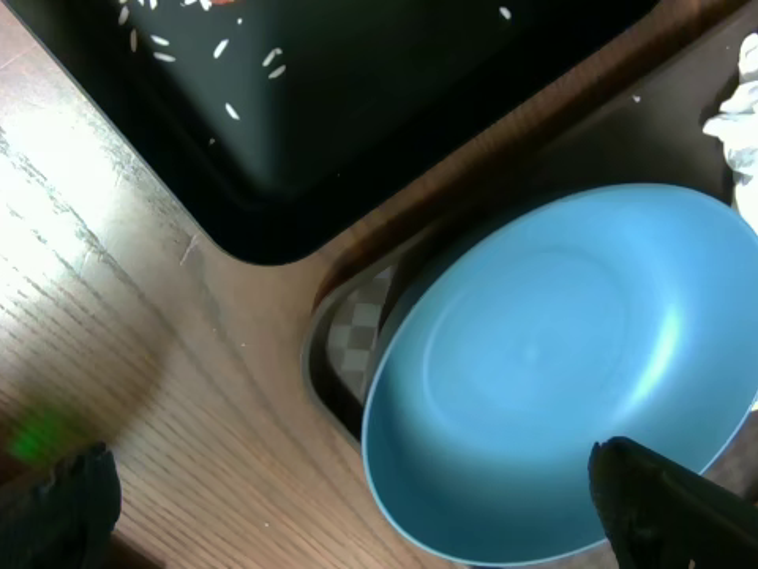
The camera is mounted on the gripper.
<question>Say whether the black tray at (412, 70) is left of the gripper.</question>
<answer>no</answer>
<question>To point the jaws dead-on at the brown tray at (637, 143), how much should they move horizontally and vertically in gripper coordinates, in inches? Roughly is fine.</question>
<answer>5 inches to the right, 1 inch up</answer>
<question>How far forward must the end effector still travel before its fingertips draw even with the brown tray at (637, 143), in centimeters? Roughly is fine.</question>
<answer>17 centimeters</answer>
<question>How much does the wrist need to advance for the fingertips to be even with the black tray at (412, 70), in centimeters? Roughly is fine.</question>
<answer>15 centimeters</answer>
